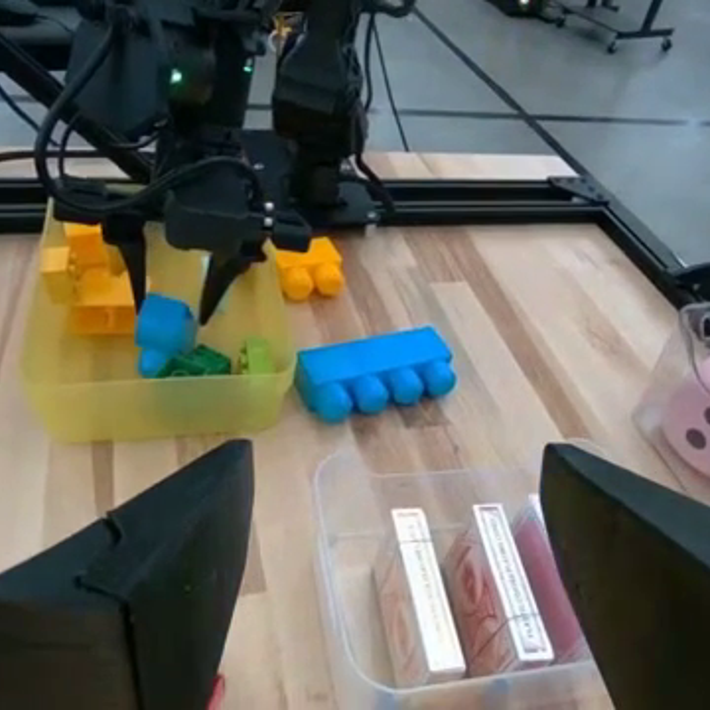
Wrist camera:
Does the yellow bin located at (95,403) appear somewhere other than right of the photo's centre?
yes

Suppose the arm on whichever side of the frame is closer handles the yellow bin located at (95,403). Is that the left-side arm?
yes

